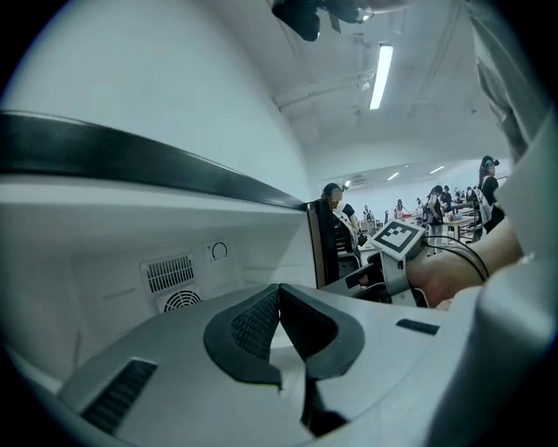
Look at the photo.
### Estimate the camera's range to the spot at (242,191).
approx. 0.089 metres

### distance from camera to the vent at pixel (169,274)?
approx. 0.183 metres

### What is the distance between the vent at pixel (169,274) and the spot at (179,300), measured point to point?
approx. 0.050 metres

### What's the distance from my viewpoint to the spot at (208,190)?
approx. 0.063 metres

